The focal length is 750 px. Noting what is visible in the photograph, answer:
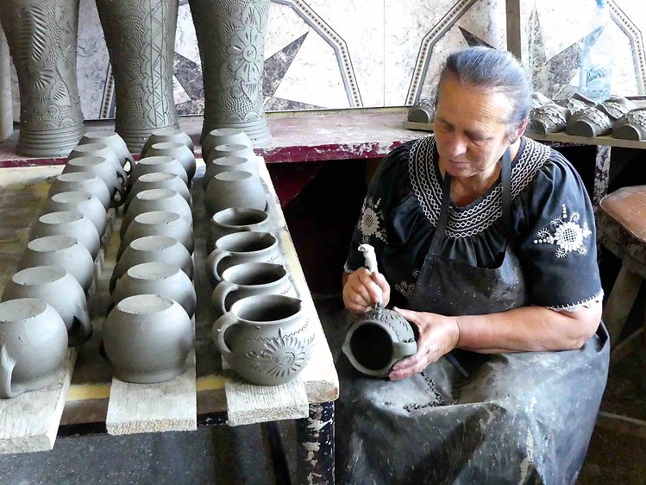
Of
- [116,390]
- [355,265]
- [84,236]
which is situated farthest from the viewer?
[355,265]

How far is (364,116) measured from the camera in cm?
338

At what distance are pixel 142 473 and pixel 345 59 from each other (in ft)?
6.51

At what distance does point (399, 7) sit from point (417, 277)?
1.88 metres

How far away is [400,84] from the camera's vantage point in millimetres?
3466

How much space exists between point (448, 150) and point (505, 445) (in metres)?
0.63

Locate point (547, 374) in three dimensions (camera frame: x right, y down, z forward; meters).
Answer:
(0.50, 0.29, 1.67)

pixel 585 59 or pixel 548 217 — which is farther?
pixel 585 59

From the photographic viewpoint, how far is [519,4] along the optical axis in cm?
319

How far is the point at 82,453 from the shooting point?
2462mm

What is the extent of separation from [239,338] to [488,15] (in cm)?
264

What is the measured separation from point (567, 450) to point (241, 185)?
0.96m

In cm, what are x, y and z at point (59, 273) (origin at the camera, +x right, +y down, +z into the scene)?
(-48, 6, 134)

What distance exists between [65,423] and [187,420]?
8.3 inches

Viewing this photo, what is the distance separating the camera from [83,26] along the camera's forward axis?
3.16 m

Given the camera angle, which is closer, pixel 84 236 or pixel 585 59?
pixel 84 236

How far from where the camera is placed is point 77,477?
7.73 feet

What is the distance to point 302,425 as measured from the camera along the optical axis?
1.30 m

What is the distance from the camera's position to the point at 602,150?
9.68 feet

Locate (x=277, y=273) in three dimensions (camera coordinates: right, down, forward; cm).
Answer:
(-9, 6, 144)

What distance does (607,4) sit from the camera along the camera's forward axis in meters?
3.44

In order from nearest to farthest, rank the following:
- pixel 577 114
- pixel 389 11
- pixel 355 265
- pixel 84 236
pixel 84 236, pixel 355 265, pixel 577 114, pixel 389 11

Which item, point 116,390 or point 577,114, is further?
point 577,114
